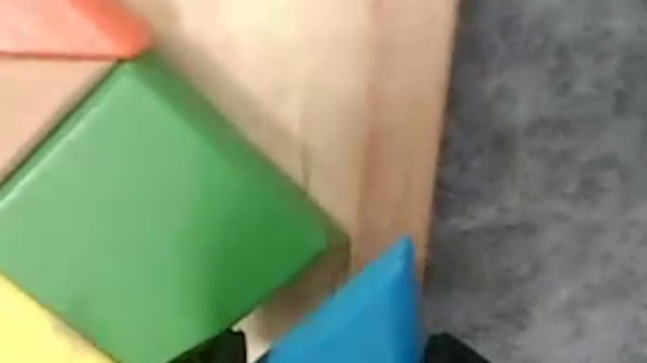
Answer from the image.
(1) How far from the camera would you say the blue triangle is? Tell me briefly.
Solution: Depth: 11.1 centimeters.
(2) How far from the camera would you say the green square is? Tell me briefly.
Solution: Depth: 11.1 centimeters.
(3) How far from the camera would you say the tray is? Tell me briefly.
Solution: Depth: 10.1 centimeters.
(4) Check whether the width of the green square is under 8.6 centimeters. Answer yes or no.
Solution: yes
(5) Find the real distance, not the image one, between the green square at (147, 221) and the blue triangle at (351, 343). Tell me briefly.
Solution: Somewhere around 3.2 centimeters.
